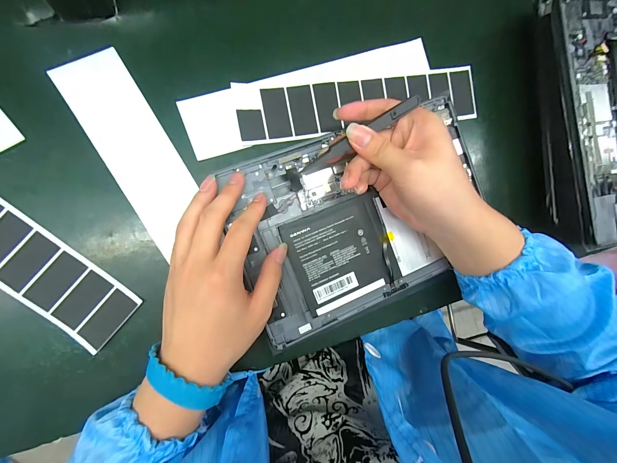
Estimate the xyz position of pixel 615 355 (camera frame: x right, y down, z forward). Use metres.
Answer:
(0.253, 0.102, 0.229)

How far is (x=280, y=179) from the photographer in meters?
0.253

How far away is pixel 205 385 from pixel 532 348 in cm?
28.9

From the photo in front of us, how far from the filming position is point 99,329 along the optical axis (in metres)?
0.246

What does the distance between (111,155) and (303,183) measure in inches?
7.02

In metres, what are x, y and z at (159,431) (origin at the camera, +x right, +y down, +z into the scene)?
(-0.107, 0.143, 0.199)

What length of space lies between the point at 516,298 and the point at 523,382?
68 millimetres

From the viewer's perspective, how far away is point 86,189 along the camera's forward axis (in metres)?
0.245

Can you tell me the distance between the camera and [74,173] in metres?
0.242

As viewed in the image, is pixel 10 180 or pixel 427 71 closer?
pixel 10 180

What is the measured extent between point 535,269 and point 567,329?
7.0cm

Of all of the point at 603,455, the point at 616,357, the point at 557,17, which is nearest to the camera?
the point at 603,455

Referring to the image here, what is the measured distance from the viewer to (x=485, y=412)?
189mm

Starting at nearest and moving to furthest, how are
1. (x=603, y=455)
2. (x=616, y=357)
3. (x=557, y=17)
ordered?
(x=603, y=455) → (x=616, y=357) → (x=557, y=17)

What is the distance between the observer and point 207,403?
20.7 centimetres

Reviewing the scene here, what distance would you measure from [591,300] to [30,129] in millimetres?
498

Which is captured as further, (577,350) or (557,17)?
(557,17)

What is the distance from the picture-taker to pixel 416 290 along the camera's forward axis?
0.281m

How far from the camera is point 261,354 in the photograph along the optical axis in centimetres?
28.2

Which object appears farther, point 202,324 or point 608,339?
point 608,339

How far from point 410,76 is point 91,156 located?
1.071 feet

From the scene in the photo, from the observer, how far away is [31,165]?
23.6 centimetres

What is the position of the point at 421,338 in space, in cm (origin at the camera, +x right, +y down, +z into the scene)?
(13.7, 13.1, 33.8)
